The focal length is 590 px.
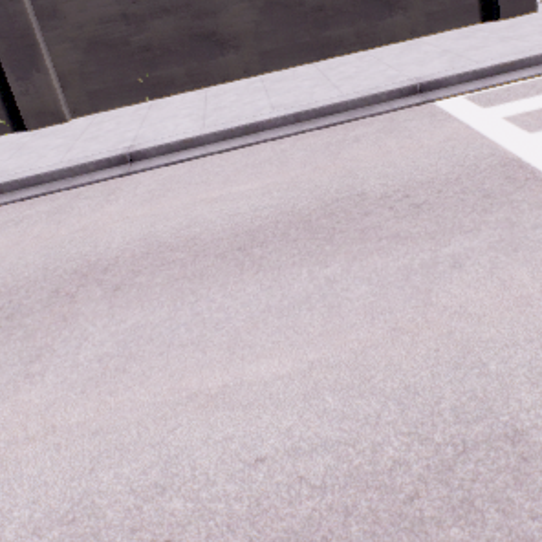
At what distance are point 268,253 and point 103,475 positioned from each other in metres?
2.68

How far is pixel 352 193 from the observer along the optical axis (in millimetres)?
6827

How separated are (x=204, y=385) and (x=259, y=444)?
78 centimetres

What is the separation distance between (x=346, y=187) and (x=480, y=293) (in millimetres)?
2745

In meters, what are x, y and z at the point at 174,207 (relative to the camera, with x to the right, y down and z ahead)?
(-1.25, -0.87, 7.70)

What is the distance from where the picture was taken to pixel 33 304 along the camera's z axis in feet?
20.5

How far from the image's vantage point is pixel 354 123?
9124mm

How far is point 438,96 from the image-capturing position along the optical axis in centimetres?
917

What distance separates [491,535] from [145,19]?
39.1 feet

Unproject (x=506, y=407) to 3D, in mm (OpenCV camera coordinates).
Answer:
(1426, 789, 3666)

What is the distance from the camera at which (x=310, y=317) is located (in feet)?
16.1

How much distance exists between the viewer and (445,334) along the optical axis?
14.3 feet

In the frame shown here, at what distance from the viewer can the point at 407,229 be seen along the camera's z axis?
228 inches

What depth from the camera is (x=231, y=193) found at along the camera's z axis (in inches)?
303

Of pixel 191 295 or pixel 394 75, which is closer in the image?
pixel 191 295

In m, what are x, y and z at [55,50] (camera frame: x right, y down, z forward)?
(-4.67, -4.83, 12.31)

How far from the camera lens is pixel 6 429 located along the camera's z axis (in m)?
4.65

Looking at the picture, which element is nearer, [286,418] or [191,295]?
[286,418]

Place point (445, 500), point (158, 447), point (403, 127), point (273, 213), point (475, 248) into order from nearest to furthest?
point (445, 500), point (158, 447), point (475, 248), point (273, 213), point (403, 127)

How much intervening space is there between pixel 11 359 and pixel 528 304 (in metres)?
4.34

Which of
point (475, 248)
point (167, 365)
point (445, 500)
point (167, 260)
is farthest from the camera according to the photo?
point (167, 260)

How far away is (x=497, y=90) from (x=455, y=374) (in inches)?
260

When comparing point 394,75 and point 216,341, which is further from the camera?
point 394,75
